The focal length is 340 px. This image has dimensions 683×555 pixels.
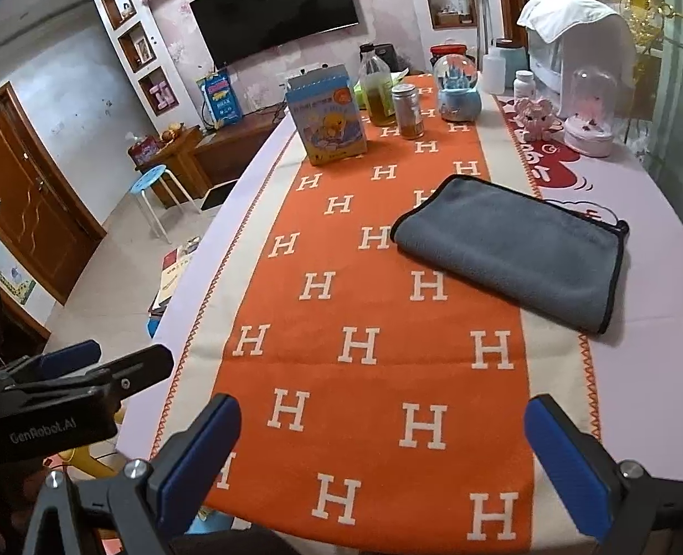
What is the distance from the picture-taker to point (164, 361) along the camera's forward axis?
158 mm

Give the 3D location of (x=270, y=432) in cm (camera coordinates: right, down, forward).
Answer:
(-8.2, 16.9, 34.3)

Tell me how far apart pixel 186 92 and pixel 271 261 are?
2.560m

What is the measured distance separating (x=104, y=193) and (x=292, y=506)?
12.521 ft

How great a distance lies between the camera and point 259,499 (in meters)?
0.294

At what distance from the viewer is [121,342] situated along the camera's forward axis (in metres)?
1.748

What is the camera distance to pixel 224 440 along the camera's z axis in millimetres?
99

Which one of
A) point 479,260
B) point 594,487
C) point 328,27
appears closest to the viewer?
point 594,487

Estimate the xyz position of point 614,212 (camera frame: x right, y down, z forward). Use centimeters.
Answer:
(41.1, -10.8, 38.9)

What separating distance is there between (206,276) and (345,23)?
2.060 metres

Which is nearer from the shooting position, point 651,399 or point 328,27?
point 651,399

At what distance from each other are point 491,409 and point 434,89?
867 mm

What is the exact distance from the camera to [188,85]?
224.9cm

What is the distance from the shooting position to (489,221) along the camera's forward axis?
17.07 inches

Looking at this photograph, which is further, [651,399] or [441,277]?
[441,277]

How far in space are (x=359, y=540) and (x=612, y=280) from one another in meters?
0.395

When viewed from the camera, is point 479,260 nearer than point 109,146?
Yes

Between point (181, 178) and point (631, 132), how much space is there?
106.73 inches

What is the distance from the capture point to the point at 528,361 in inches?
11.97

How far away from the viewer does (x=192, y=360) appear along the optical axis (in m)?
0.445

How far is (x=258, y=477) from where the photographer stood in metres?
0.311

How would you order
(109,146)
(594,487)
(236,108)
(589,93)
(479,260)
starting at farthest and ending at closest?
(109,146) > (236,108) > (589,93) > (479,260) > (594,487)

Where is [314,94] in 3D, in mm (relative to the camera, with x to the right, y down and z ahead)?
(-59, -342, 572)
